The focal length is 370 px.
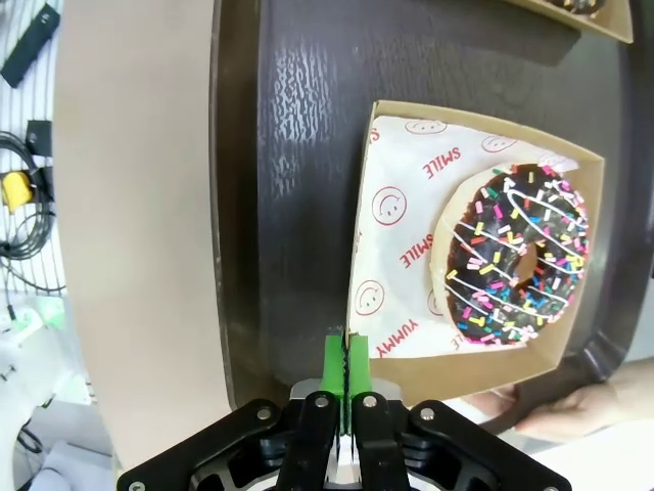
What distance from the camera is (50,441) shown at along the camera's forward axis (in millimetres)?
1519

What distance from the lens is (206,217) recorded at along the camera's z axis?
39.3 cm

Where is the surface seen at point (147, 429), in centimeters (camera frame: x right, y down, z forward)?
(-27.2, 26.5, 47.1)

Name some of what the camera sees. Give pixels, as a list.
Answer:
- cardboard tray [408,205]

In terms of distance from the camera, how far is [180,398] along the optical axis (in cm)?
45.8

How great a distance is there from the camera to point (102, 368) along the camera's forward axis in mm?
436

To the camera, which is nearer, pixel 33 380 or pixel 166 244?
pixel 166 244

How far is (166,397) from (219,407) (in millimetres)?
77

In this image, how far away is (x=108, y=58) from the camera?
0.33m

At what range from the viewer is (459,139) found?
0.18 meters

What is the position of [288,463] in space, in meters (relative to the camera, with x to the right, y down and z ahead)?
(-0.009, 0.051, 0.080)

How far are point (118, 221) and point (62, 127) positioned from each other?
13.9 cm

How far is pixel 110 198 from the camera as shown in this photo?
1.233ft

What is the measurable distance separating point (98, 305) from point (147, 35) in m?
0.33

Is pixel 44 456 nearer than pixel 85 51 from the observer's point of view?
No

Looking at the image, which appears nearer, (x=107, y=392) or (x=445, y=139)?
(x=445, y=139)

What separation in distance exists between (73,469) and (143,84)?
6.672 ft

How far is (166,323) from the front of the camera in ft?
1.39
